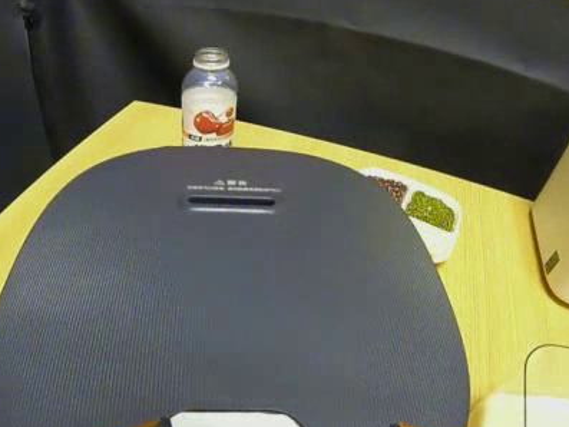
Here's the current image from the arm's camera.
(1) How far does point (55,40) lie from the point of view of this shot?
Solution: 70.4 centimeters
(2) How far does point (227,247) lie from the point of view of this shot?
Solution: 21.8 centimeters
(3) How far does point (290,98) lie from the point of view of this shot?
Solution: 70.2 centimeters
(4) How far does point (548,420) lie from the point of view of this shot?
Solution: 30.0 centimeters
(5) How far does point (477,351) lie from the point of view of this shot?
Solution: 38.4 centimeters
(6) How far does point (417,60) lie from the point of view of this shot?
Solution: 63.0 centimeters
